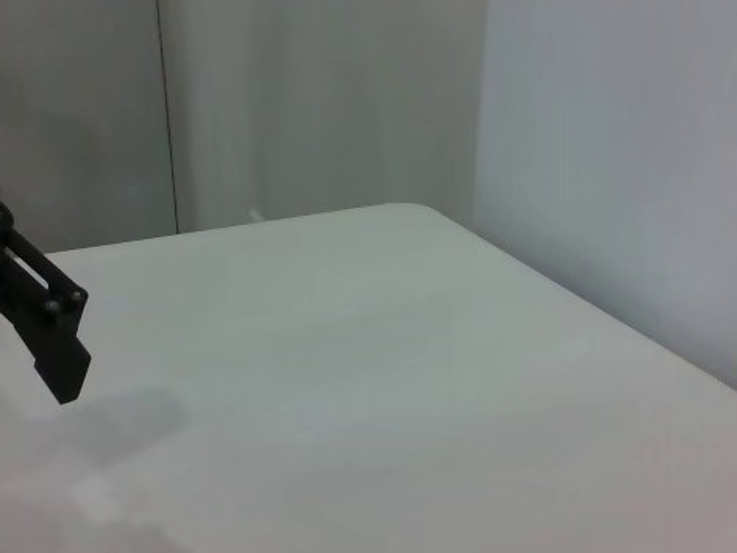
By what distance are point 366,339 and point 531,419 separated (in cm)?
12.2

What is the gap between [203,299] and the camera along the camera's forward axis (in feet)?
2.059

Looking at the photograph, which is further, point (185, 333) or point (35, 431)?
point (185, 333)

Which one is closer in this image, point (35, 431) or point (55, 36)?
point (35, 431)

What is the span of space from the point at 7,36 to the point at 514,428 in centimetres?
144.5

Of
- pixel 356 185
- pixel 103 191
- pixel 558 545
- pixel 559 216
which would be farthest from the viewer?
pixel 103 191

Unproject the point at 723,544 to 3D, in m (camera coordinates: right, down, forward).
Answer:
(0.156, 0.118, 0.425)

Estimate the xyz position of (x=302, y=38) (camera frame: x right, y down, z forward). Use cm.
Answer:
(-7.8, -28.0, 111.1)

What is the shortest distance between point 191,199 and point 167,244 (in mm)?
1042

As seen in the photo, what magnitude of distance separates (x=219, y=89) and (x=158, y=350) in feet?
3.142

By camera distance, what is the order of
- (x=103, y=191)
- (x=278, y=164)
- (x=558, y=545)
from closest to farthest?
(x=558, y=545), (x=278, y=164), (x=103, y=191)

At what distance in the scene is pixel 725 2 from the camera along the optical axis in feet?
1.761

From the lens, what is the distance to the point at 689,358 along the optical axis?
60.6 cm

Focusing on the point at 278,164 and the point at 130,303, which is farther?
the point at 278,164

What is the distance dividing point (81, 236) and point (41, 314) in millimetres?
1570

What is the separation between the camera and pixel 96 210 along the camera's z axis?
182.6 cm

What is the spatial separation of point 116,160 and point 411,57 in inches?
42.43

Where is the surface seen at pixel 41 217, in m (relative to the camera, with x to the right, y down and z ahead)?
(-0.619, -0.111, 1.779)

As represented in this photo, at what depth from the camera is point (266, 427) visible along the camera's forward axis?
49.3 centimetres

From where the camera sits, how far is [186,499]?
1.434 ft

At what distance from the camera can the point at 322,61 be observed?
1067mm

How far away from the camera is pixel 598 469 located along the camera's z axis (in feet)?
1.546

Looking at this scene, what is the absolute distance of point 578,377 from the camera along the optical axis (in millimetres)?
553
